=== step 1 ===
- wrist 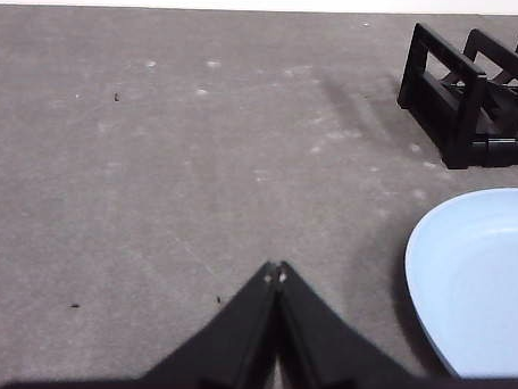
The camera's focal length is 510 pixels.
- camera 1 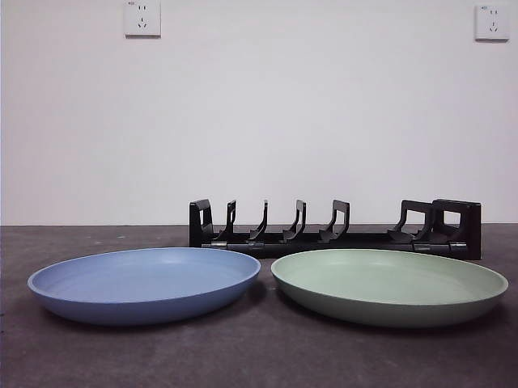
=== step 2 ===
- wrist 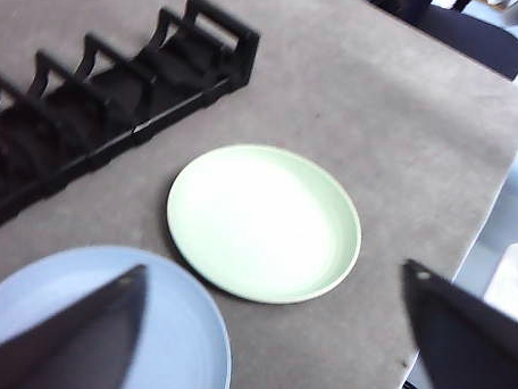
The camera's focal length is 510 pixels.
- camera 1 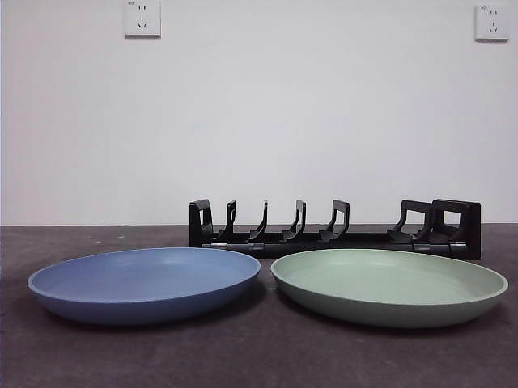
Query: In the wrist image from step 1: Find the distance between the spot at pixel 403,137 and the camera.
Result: approximately 434 mm
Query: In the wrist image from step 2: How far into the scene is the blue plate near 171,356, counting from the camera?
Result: approximately 421 mm
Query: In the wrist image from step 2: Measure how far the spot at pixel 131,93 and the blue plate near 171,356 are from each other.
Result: approximately 322 mm
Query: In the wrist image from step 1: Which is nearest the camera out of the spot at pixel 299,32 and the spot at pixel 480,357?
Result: the spot at pixel 480,357
